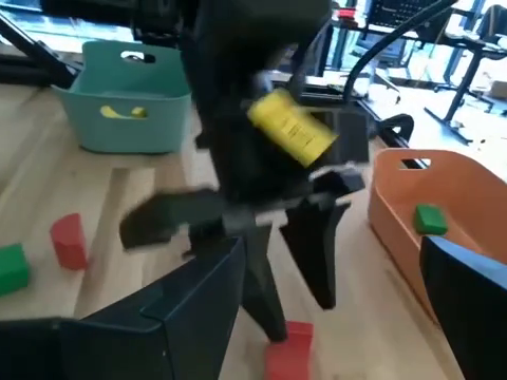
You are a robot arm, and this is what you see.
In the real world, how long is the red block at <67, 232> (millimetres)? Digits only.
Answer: 44
